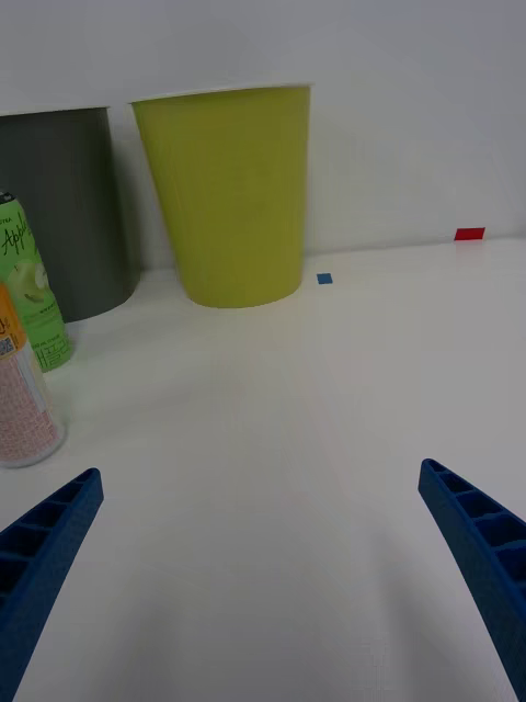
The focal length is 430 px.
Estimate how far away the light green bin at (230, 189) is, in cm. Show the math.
Physical size ≈ 22.7 cm
Edge pixels: (220, 91), (243, 306)
Apparent size = √((243 - 220)² + (306 - 91)²) = 216 px
Depth = focal length · physical size / apparent size = 430 · 22.7 / 216 = 45.2 cm
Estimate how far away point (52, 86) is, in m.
0.557
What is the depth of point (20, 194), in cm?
45.1
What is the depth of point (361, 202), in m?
0.653
